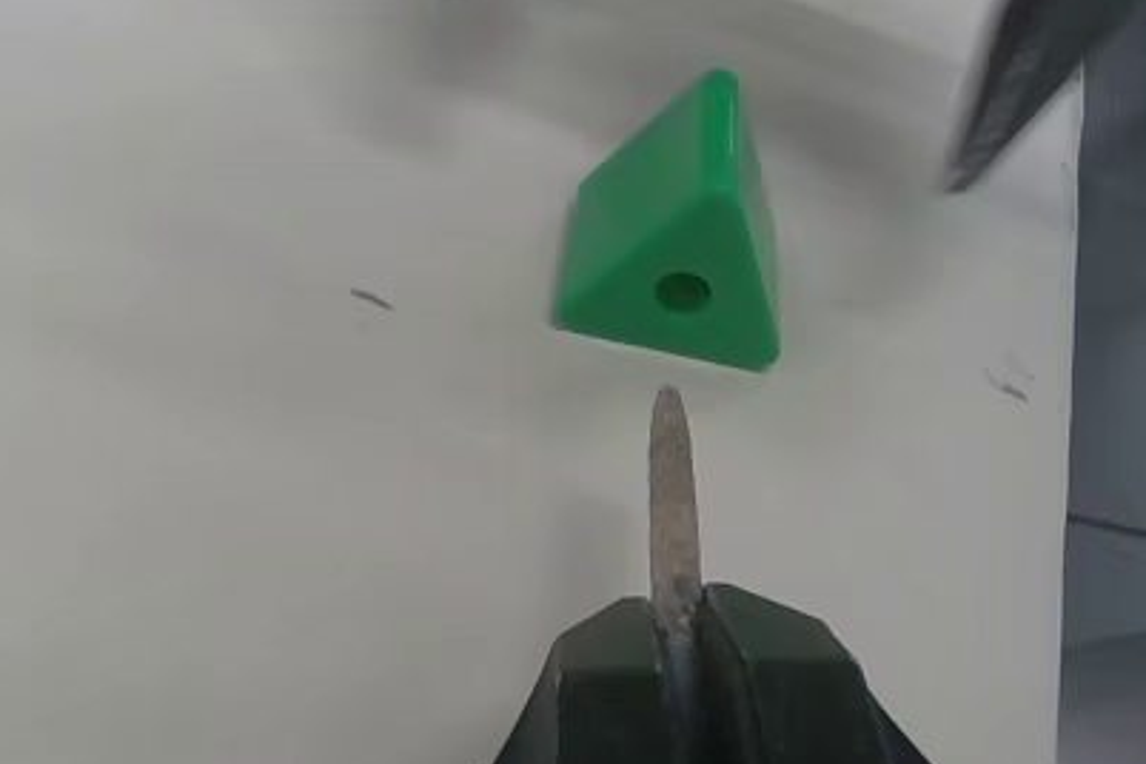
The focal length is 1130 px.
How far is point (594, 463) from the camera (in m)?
0.147
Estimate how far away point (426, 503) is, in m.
0.137
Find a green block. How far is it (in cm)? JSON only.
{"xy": [671, 240], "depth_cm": 14.6}
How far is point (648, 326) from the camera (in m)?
0.157
